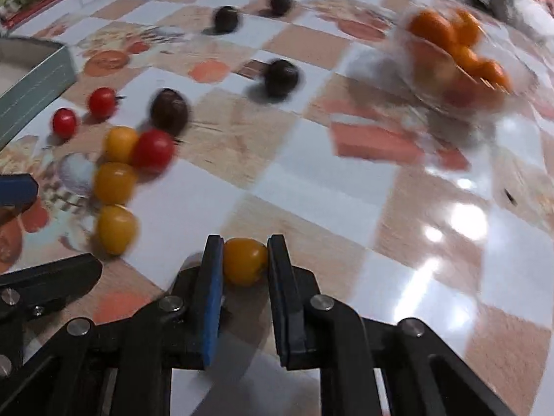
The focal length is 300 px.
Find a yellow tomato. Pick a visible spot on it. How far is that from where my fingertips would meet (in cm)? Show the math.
Where the fingertips would meet: pixel (246, 253), depth: about 12.9 cm
Yellow tomato: pixel (245, 260), depth: about 11.2 cm
Forward = object depth - fingertip depth = 11.2 - 12.9 = -1.7 cm
Right of the fingertips: about 0.0 cm
Down from the fingertips: about -0.2 cm
Straight-line distance = sqrt(forward^2 + right^2 + down^2) = sqrt((-1.7)^2 + 0.0^2 + (-0.2)^2) = 1.7 cm
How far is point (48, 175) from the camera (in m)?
0.164
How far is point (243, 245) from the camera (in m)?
0.115
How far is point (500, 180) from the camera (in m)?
0.146
